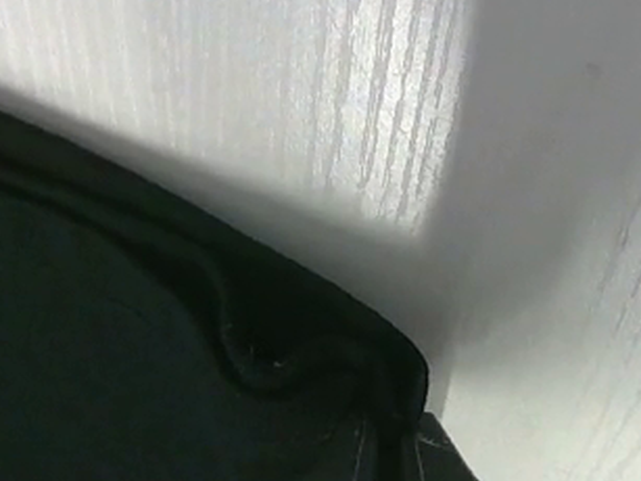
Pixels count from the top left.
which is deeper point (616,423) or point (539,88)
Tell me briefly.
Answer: My answer is point (616,423).
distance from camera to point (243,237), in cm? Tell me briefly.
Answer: The depth is 14.8 cm.
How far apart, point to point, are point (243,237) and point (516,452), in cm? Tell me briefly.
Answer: roughly 6.9 cm
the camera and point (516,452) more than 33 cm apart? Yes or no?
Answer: No.
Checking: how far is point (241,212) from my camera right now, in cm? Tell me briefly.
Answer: About 14.8 cm.
